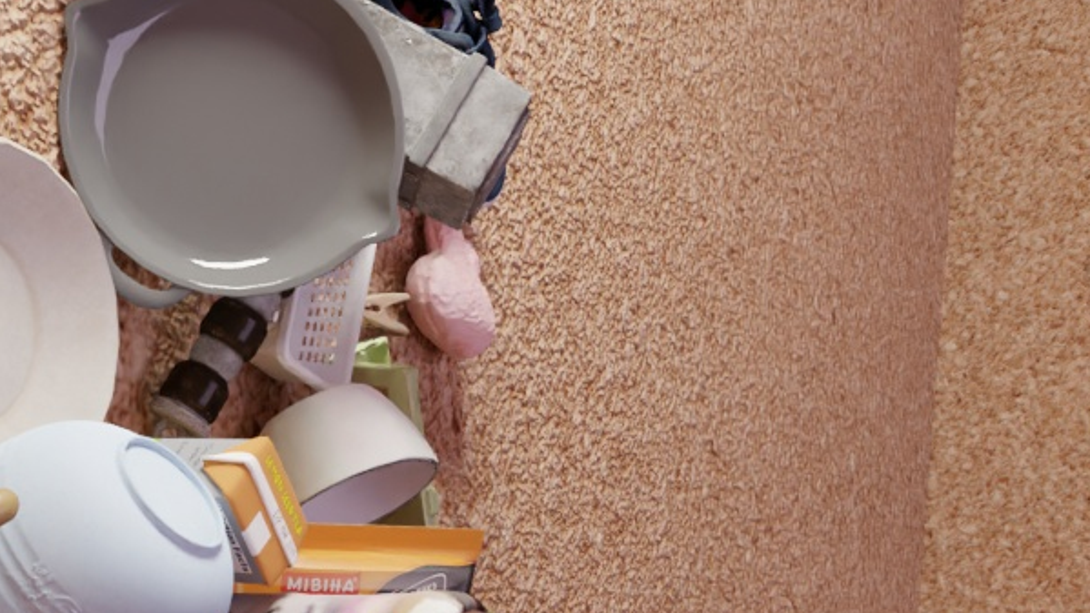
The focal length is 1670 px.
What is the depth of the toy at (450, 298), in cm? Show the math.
Endpoints: (426, 219), (470, 359)
Physical size: about 11.0 cm
Size in pixels = sqrt((470 - 426)^2 + (359 - 219)^2) = 147 px
Distance = focal length * physical size / size in pixels = 1670 * 11.0 / 147 = 125.0 cm
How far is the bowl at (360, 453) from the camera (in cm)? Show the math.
Endpoints: (295, 495), (422, 431)
Physical size: about 9.0 cm
Size in pixels = sqrt((422 - 295)^2 + (495 - 431)^2) = 142 px
Distance = focal length * physical size / size in pixels = 1670 * 9.0 / 142 = 105.8 cm
